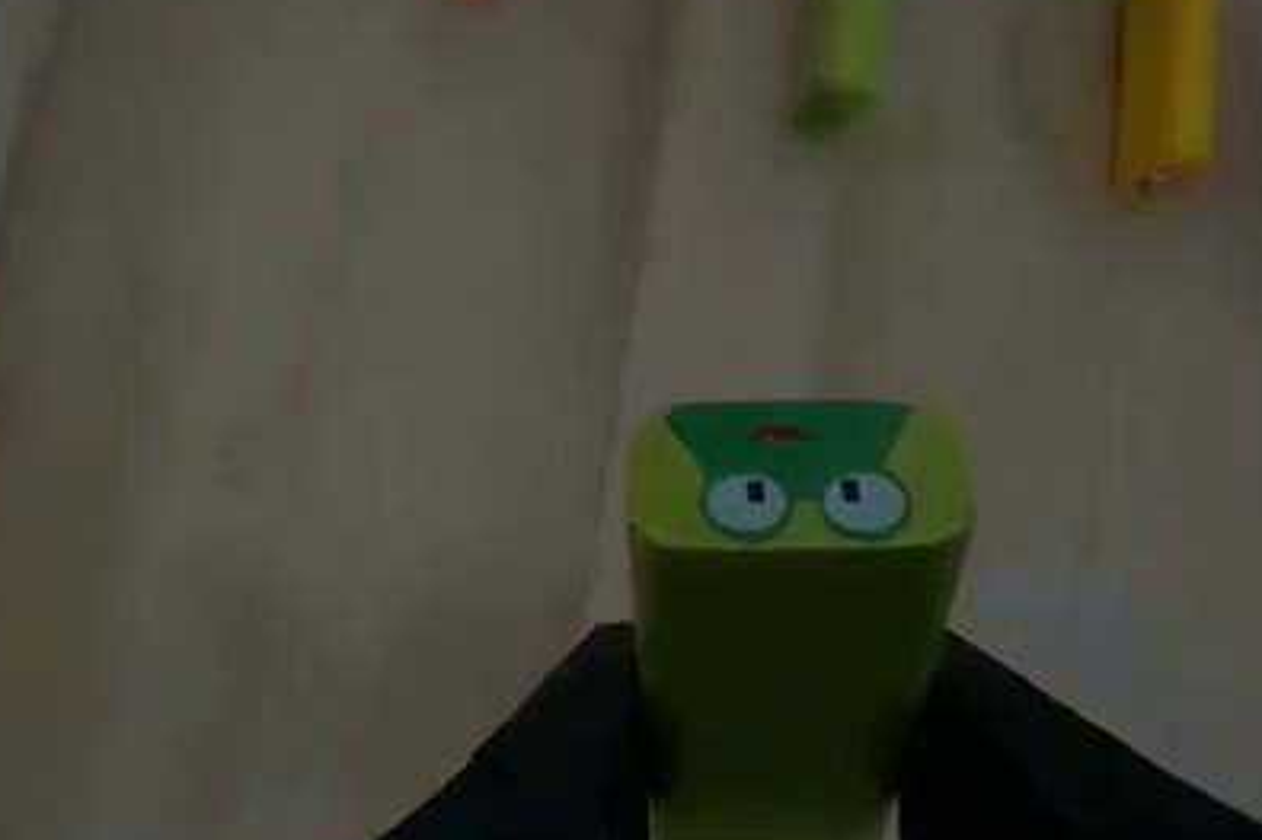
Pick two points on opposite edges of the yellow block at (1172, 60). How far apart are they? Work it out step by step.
True span ~ 2.4 cm
Endpoints: (1122, 58), (1215, 62)
Span in pixels = sqrt((1215 - 1122)**2 + (62 - 58)**2) = 93 px
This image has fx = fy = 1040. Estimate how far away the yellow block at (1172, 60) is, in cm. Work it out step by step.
Distance = focal length * true span / span in pixels = 1040 * 2.4 / 93 = 26.8 cm
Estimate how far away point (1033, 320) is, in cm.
27.5
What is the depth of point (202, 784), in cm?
20.6
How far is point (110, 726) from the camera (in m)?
0.20
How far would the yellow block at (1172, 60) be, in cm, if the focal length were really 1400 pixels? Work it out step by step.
Distance = focal length * true span / span in pixels = 1400 * 2.4 / 93 = 36.1 cm
